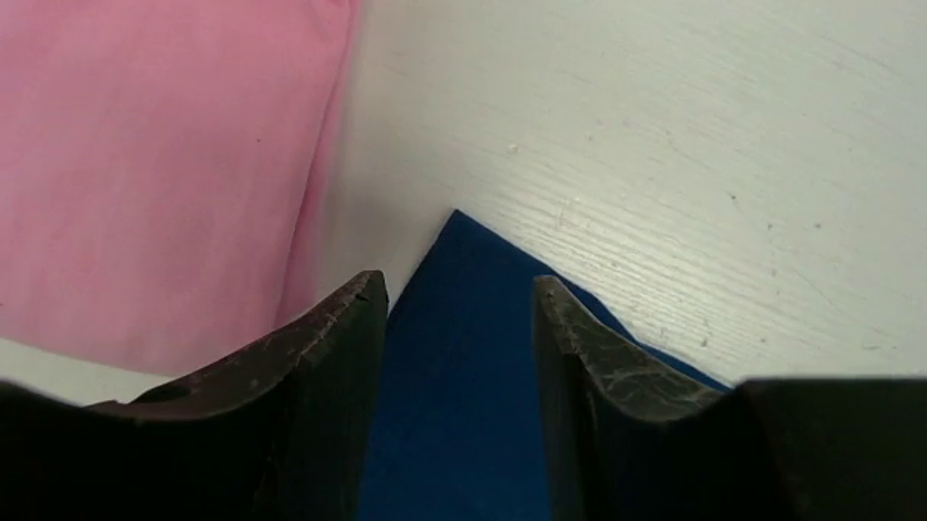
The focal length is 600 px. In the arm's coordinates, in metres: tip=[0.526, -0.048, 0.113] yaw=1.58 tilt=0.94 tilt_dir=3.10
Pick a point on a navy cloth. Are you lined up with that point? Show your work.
Navy cloth: at (452, 494)
Spot straight below the gripper: (450, 276)
Offset right in the image: about 0.001 m
Offset up in the image: about -0.087 m
Image right, in the arm's axes = (cos(yaw), sin(yaw)) = (cos(1.58), sin(1.58)) = (-0.009, 1.000)
Image up, in the arm's axes = (-sin(yaw), cos(yaw)) = (-1.000, -0.009)
Move = offset right * image right + offset up * image up = 0.001 * (-0.009, 1.000) + (-0.087) * (-1.000, -0.009) = (0.087, 0.002) m
Goal = tip + move = (0.526, -0.048) + (0.087, 0.002) = (0.613, -0.046) m
Length of the move = sqrt(0.087^2 + 0.002^2) = 0.087 m
Lined up (within 0.02 m)? 0.087 >= 0.02, so no
